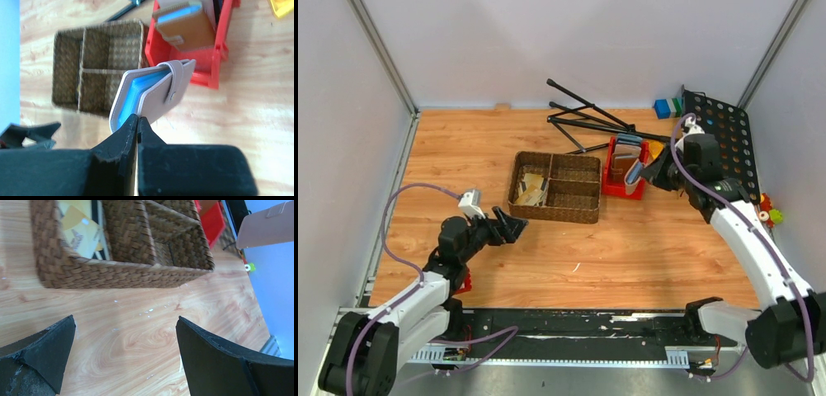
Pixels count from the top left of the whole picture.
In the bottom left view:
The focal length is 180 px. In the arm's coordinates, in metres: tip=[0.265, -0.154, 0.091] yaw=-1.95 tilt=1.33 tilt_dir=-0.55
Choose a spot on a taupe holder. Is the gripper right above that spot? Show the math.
Taupe holder: pixel (265, 228)
Where the gripper would land: (85, 334)
Offset right in the picture ≈ 0.241 m
Offset up in the picture ≈ 0.186 m
Picture right, in the arm's axes = (cos(yaw), sin(yaw)) = (cos(-1.95), sin(-1.95)) = (-0.370, -0.929)
Picture up, in the arm's axes = (-sin(yaw), cos(yaw)) = (0.929, -0.370)
Move = offset right × picture right + offset up × picture up = 0.241 × (-0.370, -0.929) + 0.186 × (0.929, -0.370) = (0.084, -0.293) m
Goal = tip + move = (0.265, -0.154) + (0.084, -0.293) = (0.349, -0.447) m
Distance to move = √(0.084² + (-0.293)²) = 0.305 m
Lined up (within 0.02 m)? 0.305 ≥ 0.02, so no
